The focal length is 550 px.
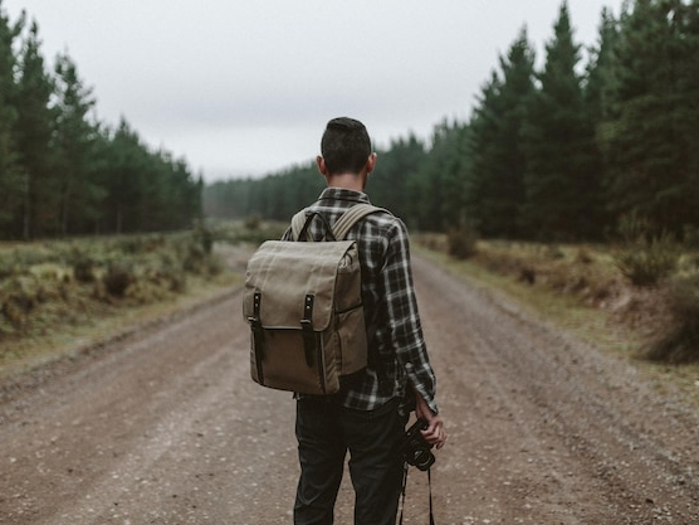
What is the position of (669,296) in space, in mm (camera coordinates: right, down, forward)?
(4342, 461, 7513)

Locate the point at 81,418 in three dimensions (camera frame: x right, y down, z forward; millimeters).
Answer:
(-2524, 1466, 5076)

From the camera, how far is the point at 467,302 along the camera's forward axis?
12.6 m

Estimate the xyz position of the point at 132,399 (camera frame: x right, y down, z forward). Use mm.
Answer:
(-2287, 1444, 5702)

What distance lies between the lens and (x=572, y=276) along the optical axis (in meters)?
13.0

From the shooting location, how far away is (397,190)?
73.9m

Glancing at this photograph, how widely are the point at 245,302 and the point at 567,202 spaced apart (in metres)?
26.1

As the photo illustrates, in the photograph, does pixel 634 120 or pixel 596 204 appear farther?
pixel 596 204

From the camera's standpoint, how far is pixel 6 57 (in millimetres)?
23826

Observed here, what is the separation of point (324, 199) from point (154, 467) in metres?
2.96

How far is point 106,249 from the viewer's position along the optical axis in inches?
898

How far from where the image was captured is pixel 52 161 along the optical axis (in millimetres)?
33085

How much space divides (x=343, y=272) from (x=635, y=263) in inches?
386

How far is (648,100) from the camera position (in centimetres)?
1787

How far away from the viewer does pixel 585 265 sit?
14341mm

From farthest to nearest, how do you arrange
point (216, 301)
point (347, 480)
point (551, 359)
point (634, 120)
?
1. point (634, 120)
2. point (216, 301)
3. point (551, 359)
4. point (347, 480)

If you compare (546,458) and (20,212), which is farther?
(20,212)

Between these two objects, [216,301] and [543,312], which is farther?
[216,301]

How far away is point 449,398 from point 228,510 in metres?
3.00

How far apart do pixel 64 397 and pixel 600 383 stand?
5941 millimetres

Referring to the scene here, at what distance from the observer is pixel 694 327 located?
22.8 ft

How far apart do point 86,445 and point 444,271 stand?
54.9 ft

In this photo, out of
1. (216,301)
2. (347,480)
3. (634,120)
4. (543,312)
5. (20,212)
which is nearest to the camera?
(347,480)
